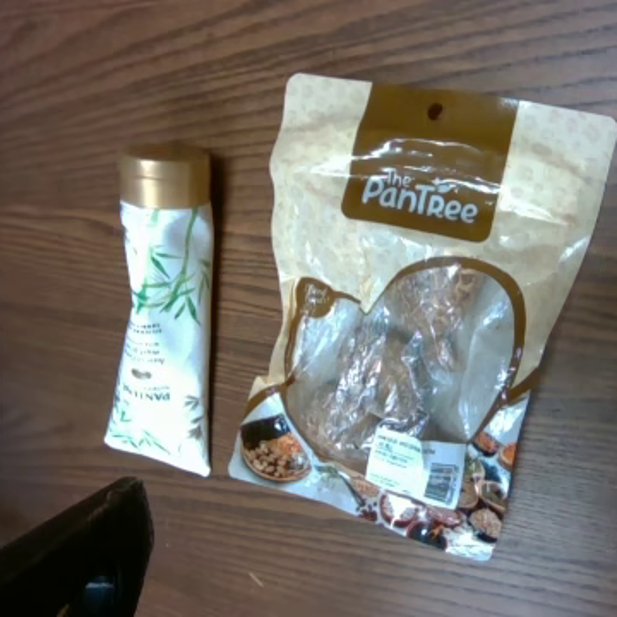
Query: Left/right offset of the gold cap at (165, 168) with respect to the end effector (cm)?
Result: left 11.4cm
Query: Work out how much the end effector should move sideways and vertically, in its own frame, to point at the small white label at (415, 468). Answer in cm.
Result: right 1.6cm and down 12.2cm
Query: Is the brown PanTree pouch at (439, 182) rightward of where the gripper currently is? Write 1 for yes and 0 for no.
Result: 1
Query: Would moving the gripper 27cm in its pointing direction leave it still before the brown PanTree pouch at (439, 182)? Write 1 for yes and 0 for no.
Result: 0
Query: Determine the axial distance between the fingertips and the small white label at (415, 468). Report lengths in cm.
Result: approx. 15.2cm
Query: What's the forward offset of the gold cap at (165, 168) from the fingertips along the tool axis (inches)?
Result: approx. 8.6in
